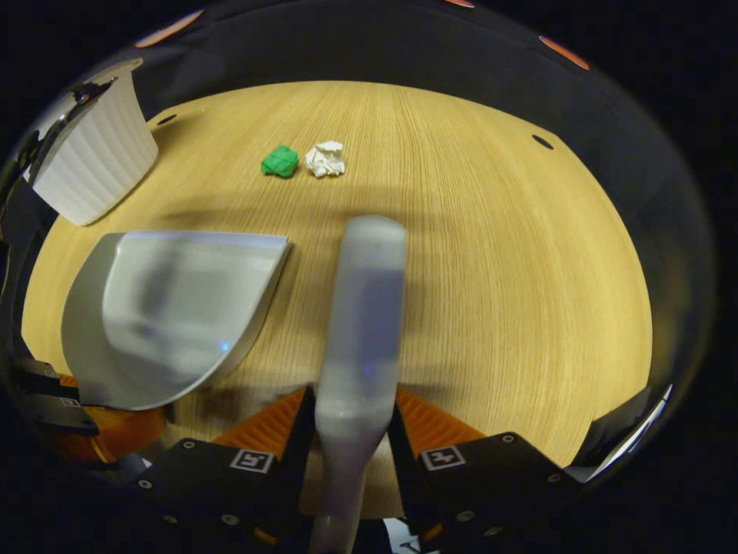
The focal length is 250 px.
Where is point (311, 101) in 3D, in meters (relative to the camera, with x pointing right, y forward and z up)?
(-0.076, 0.277, 0.306)

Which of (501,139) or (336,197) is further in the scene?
(501,139)

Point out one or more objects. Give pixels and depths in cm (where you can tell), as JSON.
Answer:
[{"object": "green scrap", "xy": [280, 161], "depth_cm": 19.4}, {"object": "broom", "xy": [361, 307]}, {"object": "counter", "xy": [502, 269], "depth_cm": 18.8}]

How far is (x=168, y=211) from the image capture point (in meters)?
0.184

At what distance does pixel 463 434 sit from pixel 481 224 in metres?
0.190

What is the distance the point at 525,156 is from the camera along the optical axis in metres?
0.271

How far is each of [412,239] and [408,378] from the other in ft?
0.383

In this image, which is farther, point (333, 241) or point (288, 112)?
point (288, 112)

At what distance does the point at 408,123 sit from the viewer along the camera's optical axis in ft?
0.862

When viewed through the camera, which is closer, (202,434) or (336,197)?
(202,434)

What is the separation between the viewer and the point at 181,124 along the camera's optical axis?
0.842 feet

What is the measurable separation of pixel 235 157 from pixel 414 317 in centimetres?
26.1

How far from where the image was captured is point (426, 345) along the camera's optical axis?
0.158 metres

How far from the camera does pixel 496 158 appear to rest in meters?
0.254

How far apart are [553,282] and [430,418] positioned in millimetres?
190

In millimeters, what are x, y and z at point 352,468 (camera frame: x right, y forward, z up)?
(-5, 94, -116)

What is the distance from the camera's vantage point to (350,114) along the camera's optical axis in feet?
0.853

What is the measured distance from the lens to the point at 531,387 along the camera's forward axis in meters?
0.151
